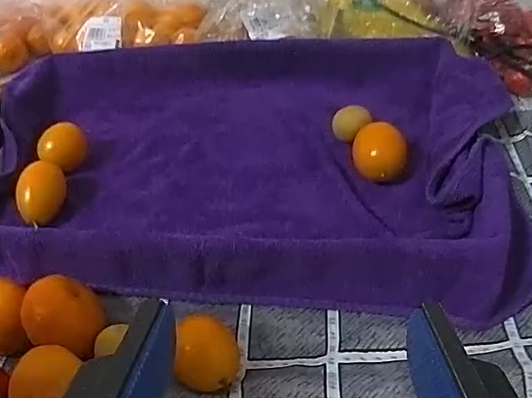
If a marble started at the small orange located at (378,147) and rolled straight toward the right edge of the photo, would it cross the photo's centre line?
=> No.
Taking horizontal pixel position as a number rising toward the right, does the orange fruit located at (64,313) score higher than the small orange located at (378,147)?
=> No.
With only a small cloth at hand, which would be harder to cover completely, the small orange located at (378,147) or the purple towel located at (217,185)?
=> The purple towel.
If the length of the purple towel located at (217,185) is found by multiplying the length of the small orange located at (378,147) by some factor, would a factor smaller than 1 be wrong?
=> Yes.
